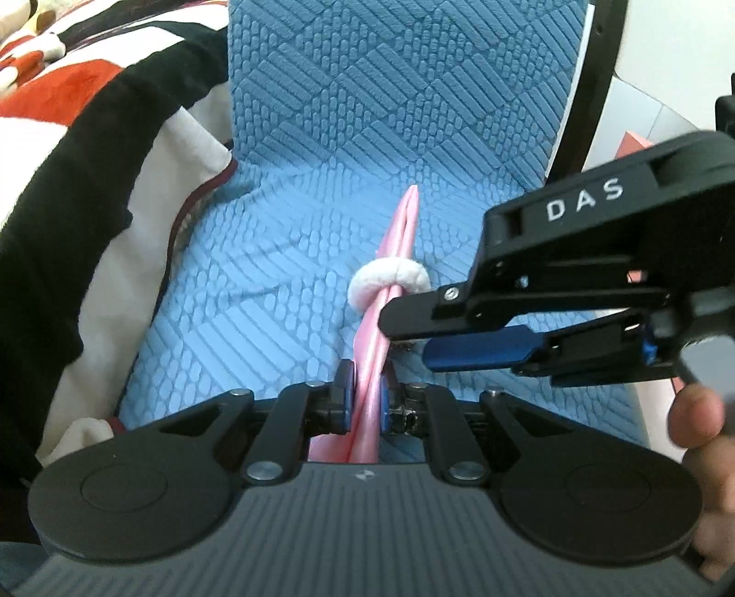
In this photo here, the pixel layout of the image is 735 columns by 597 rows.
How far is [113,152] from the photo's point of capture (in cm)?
17.4

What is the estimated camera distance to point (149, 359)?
199mm

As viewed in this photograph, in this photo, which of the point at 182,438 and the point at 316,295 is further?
the point at 316,295

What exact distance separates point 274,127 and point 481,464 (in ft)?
1.149

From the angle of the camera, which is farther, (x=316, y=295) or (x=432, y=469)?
(x=316, y=295)

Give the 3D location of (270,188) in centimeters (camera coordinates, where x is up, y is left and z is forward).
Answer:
(10.3, 9.6, 32.5)

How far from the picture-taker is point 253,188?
0.325 meters

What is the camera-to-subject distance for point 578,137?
31.4 centimetres

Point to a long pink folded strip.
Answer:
[404, 225]

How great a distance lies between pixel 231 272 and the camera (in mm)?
254

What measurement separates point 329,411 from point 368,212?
0.246 m

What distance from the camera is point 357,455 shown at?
11.6 centimetres

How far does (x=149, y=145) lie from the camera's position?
0.712 feet

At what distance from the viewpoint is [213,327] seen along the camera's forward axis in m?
0.223

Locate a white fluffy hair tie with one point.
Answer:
[391,275]

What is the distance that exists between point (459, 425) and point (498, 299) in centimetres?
4.1

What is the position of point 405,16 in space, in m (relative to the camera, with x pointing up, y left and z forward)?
(0.252, -0.036, 0.240)

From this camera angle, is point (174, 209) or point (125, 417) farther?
point (174, 209)

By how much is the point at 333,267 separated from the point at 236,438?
199 millimetres
